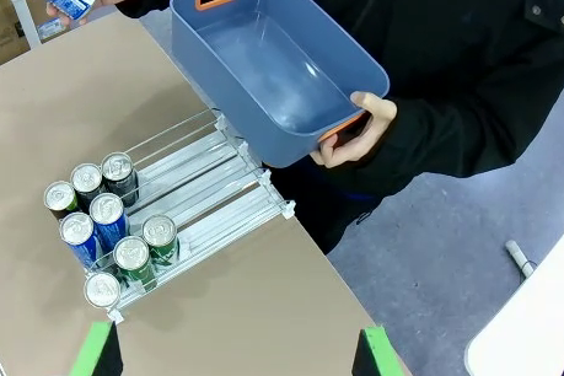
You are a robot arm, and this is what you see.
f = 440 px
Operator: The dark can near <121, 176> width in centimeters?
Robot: 5.5 cm
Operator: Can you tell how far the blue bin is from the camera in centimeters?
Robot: 64.6 cm
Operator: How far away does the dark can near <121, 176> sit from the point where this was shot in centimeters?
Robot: 68.9 cm
